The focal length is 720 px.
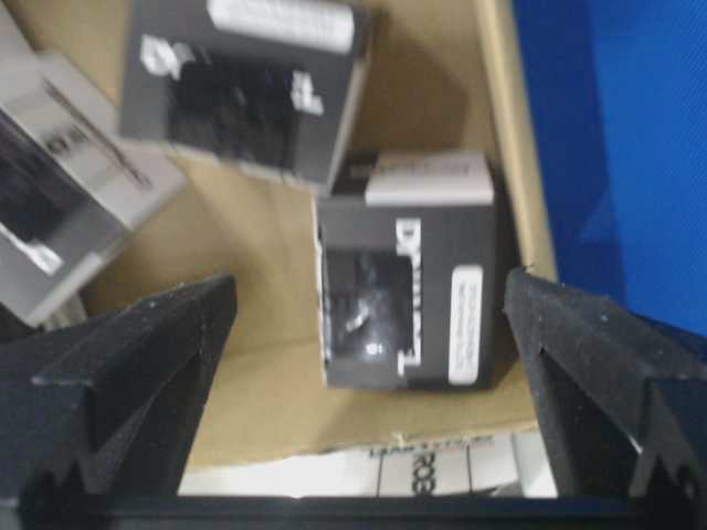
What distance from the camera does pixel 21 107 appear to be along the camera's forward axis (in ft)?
0.638

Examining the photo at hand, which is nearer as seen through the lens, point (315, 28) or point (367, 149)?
point (315, 28)

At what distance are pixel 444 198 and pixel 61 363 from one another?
11.5 centimetres

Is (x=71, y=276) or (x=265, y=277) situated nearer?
(x=71, y=276)

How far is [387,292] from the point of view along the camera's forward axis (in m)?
0.194

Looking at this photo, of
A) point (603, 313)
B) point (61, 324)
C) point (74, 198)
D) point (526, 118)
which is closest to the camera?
point (603, 313)

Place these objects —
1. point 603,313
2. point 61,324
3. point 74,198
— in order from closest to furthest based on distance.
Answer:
point 603,313 → point 74,198 → point 61,324

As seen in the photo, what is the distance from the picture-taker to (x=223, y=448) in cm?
21.5

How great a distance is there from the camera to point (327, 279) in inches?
7.67

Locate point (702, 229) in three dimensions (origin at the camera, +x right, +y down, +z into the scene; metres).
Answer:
(0.111, -0.015, 0.226)

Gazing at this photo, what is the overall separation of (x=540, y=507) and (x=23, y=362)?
0.217 feet

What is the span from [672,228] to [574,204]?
0.031 metres

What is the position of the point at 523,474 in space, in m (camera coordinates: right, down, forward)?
(0.064, 0.073, 0.262)

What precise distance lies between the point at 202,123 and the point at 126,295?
0.105 m

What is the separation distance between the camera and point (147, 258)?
0.256 meters

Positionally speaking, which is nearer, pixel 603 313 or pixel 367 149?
pixel 603 313

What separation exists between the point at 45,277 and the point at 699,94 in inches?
7.78

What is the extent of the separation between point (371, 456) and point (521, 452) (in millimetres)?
55

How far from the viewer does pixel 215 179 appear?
242 millimetres

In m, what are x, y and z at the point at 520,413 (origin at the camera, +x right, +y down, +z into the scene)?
(0.046, 0.037, 0.192)

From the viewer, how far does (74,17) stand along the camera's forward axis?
224 millimetres

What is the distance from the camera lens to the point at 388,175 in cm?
20.5

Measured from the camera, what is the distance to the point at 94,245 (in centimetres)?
19.8
